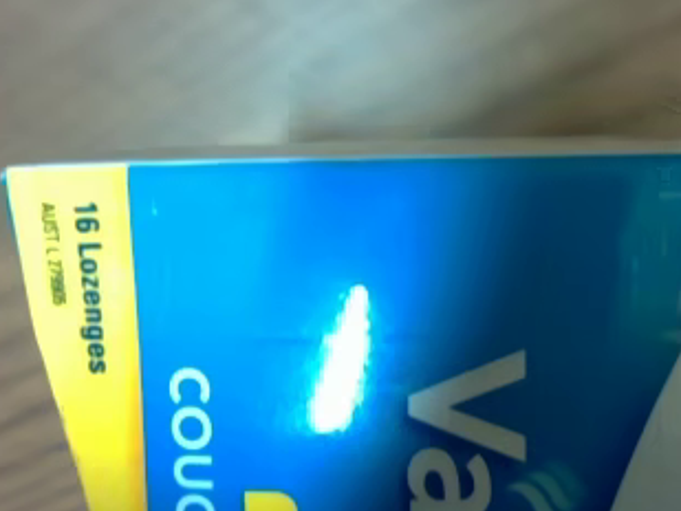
extra camera distance point [230, 42] compared to point [42, 208]:
6.6 centimetres
